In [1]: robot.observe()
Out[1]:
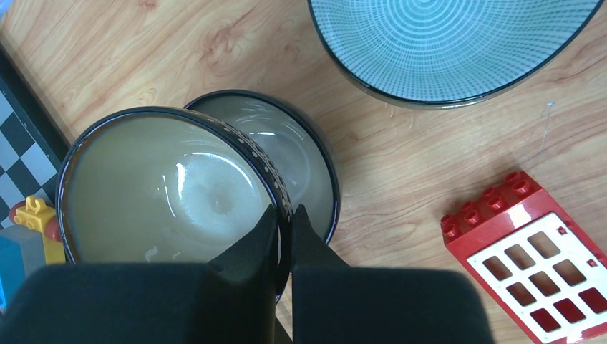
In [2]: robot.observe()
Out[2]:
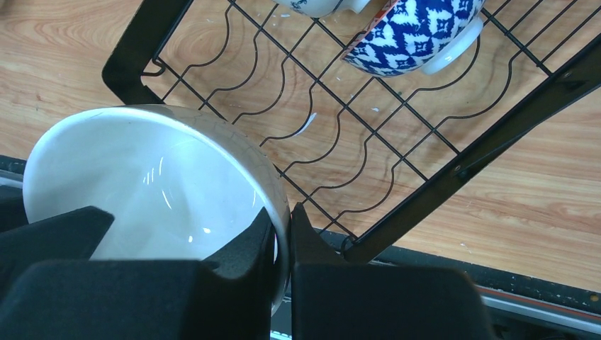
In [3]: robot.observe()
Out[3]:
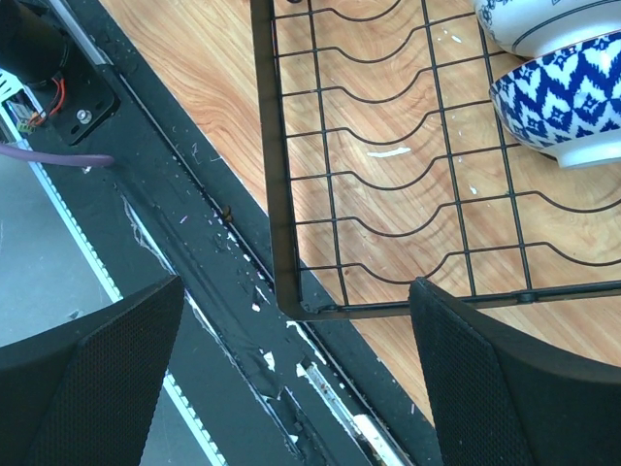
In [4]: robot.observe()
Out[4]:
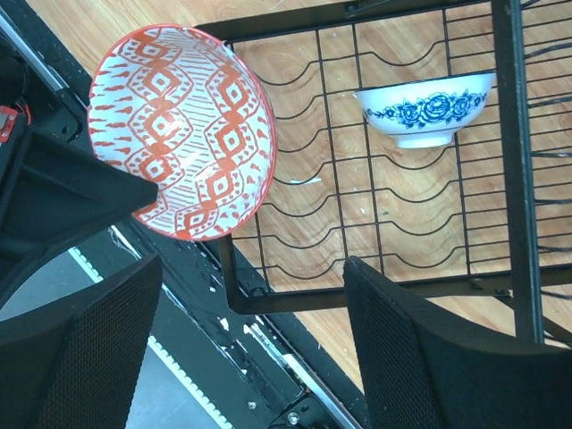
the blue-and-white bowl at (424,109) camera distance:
31.4cm
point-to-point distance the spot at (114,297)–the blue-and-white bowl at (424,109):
28.5cm
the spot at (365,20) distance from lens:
39.1cm
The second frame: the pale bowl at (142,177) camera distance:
16.1cm
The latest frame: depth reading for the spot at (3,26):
43.4cm
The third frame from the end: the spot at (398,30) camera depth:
17.5cm
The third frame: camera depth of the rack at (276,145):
31.9cm
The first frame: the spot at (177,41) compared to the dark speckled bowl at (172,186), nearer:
The dark speckled bowl at (172,186)
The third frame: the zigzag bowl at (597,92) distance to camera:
20.4cm
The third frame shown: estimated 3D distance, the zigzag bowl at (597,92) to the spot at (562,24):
5.6cm
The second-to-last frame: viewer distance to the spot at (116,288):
38.5cm
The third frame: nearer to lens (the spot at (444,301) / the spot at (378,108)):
The spot at (444,301)
